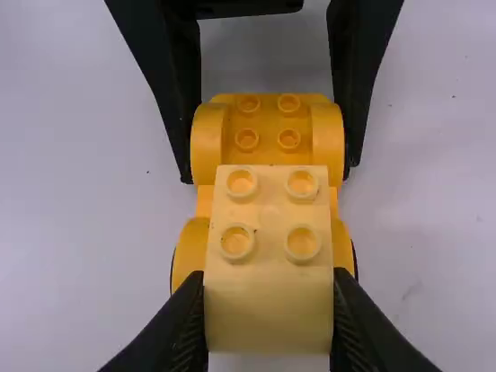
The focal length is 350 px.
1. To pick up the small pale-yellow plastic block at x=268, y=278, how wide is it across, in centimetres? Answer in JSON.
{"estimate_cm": 3.2}
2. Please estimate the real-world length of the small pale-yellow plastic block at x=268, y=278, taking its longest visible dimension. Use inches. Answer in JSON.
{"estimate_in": 1.9}
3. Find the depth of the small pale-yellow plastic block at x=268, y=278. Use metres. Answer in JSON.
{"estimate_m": 0.086}
